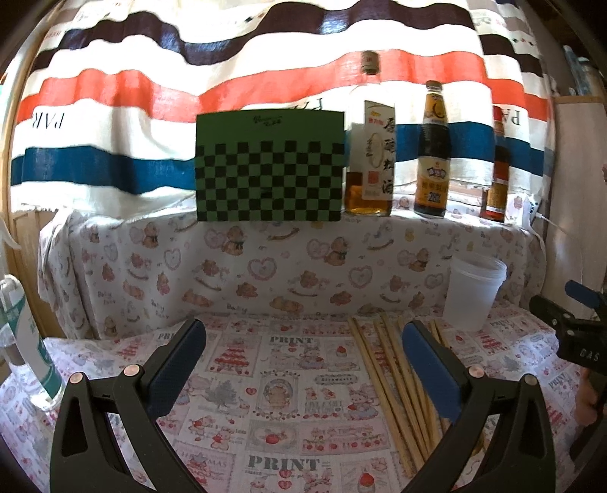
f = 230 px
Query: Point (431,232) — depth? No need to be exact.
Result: around 0.30 metres
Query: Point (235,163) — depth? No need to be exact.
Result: around 0.24 metres
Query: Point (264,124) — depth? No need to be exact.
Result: around 0.23 metres
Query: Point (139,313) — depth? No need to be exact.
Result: around 0.32 metres
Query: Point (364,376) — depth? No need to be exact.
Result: around 0.22 metres
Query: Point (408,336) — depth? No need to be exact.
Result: around 0.09 metres
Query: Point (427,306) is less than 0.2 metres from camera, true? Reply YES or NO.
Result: NO
